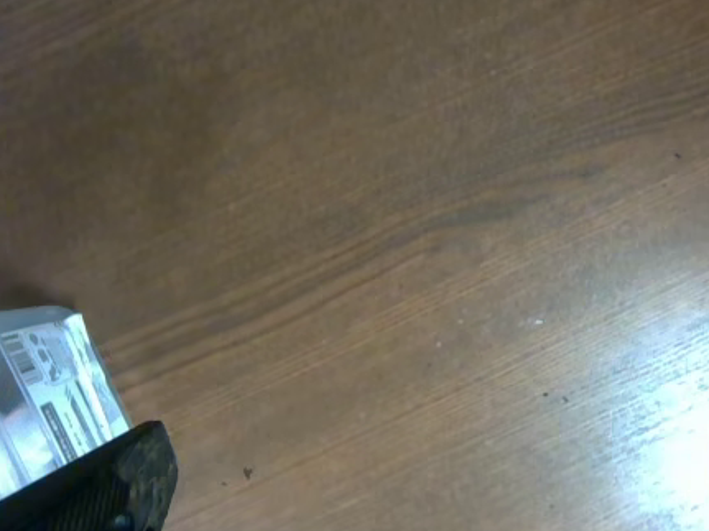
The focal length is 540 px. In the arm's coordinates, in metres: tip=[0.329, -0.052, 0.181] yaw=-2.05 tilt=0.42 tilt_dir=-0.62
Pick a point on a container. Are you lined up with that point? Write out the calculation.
Container: at (17, 364)
Going straight down, the gripper lands at: (402, 317)
Gap right in the picture ≈ -0.156 m
Gap up in the picture ≈ -0.010 m
Picture right, in the arm's axes = (cos(yaw), sin(yaw)) = (cos(-2.05), sin(-2.05)) = (-0.461, -0.887)
Picture up, in the arm's axes = (-sin(yaw), cos(yaw)) = (0.887, -0.461)
Move = gap right × picture right + gap up × picture up = -0.156 × (-0.461, -0.887) + (-0.010) × (0.887, -0.461) = (0.063, 0.143) m
Goal = tip + move = (0.329, -0.052) + (0.063, 0.143) = (0.392, 0.091) m
Distance to move = √(0.063² + 0.143²) = 0.156 m
Lined up (within 0.02 m)? 0.156 ≥ 0.02, so no
